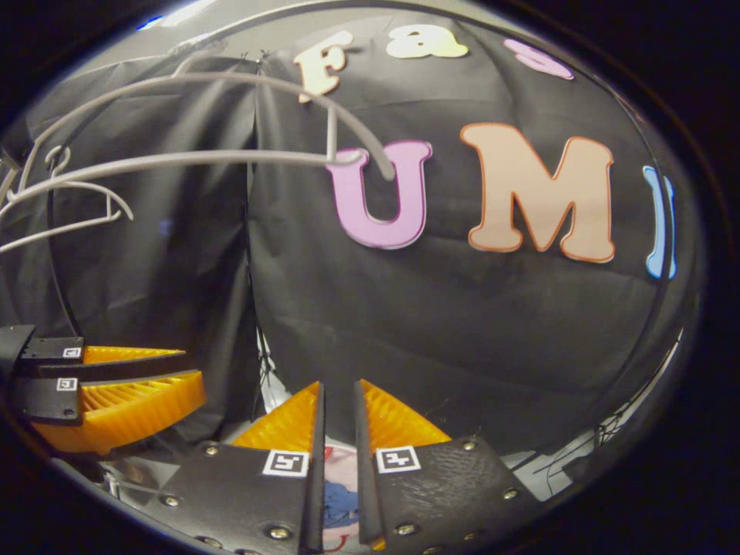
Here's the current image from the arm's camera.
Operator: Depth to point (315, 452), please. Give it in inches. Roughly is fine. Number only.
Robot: 3
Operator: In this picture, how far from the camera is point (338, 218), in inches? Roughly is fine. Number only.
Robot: 25
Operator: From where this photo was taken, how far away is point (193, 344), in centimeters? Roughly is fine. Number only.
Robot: 60
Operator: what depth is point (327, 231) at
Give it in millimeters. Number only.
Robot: 643
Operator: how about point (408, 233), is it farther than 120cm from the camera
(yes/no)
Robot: no
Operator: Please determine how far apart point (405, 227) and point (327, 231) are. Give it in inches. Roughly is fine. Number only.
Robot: 9
